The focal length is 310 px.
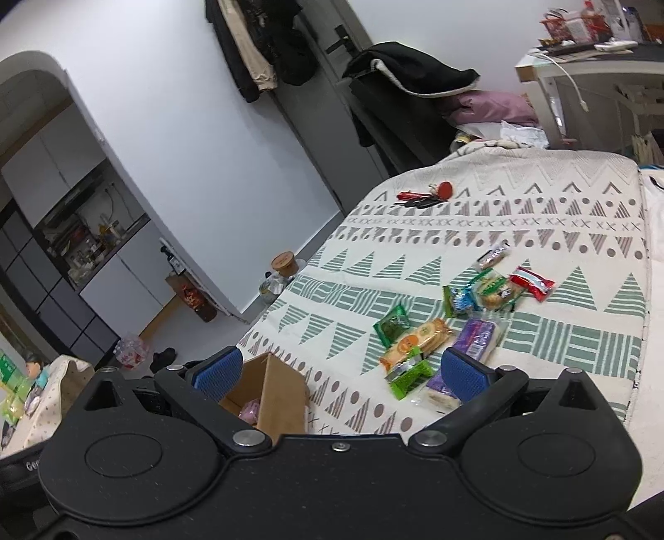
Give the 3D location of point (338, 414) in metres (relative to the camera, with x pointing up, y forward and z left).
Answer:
(-0.192, 0.392, 0.003)

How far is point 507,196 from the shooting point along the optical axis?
0.543 metres

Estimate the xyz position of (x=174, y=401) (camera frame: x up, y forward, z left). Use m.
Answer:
(-0.033, 0.068, 0.044)

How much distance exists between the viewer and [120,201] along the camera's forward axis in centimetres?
240.5

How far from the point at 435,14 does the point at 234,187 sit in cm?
125.9

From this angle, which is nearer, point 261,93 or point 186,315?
point 261,93

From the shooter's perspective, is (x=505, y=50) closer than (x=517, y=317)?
No

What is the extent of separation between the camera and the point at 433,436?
0.057 m

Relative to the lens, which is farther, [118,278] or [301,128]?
[118,278]

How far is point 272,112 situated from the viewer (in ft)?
5.237

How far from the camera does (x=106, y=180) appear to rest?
2.264m

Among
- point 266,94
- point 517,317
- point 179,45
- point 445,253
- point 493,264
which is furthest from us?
point 266,94

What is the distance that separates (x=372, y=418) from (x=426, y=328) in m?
0.136

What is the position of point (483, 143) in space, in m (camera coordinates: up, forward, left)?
(0.316, 0.653, -0.348)

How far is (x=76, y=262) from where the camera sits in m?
2.051

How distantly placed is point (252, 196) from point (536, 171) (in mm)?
1402

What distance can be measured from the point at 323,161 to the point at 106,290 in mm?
2031

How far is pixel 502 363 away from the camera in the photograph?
315 mm

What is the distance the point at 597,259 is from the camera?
32.4 centimetres

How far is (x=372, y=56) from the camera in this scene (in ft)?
2.586

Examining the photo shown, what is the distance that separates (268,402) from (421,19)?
4.072 feet

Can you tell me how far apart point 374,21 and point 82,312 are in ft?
10.729

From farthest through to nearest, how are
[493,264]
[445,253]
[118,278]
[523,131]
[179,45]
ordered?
[118,278] → [179,45] → [523,131] → [445,253] → [493,264]
